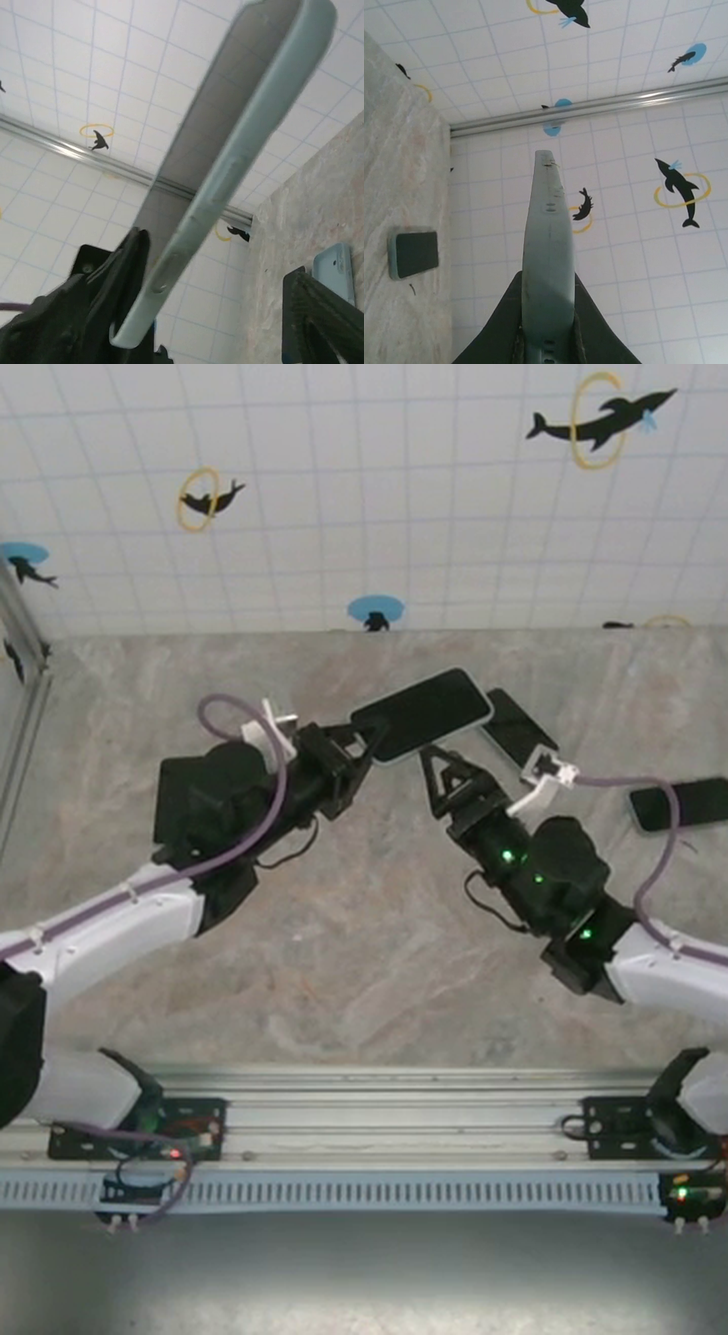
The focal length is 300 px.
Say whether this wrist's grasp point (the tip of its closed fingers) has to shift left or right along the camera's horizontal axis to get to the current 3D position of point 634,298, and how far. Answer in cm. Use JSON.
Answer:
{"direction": "right", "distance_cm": 20.1}

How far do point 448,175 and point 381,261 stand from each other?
319 millimetres

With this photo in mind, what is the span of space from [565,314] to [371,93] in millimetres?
524

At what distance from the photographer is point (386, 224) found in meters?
0.458

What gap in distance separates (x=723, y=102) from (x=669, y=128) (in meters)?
0.158

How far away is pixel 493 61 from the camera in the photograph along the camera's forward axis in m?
0.615

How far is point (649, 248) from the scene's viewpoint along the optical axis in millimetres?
696

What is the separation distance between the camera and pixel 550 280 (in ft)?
0.212

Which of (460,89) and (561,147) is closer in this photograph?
(460,89)

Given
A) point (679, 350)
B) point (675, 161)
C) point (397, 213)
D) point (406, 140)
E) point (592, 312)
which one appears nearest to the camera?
point (592, 312)

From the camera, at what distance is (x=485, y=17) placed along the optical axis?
0.512 meters

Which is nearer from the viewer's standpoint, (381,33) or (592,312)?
(592,312)

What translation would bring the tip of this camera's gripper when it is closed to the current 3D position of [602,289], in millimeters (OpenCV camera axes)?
(130, 215, 586)

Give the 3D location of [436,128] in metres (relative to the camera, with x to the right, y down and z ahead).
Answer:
(-0.258, -0.126, 0.694)

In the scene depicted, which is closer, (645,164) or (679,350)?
(679,350)

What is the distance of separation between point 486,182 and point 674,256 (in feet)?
1.632

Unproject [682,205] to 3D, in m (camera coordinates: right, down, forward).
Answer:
(0.328, 0.056, 0.715)

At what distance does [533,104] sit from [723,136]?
1.602 ft

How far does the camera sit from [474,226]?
2.497ft

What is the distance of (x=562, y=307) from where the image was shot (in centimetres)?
6.5

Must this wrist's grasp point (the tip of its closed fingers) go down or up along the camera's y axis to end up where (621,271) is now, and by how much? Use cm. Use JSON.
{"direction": "down", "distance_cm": 17.5}

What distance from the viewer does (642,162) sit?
75.7cm

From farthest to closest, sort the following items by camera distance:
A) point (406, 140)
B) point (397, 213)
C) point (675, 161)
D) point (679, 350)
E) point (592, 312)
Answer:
point (675, 161) > point (679, 350) > point (406, 140) > point (397, 213) > point (592, 312)

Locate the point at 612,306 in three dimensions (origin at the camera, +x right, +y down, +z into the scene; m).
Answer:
(0.150, 0.281, 0.669)

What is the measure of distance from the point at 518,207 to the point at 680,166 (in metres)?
0.419

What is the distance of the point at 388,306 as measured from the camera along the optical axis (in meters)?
0.435

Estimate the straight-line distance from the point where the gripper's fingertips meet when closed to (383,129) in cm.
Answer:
48.9
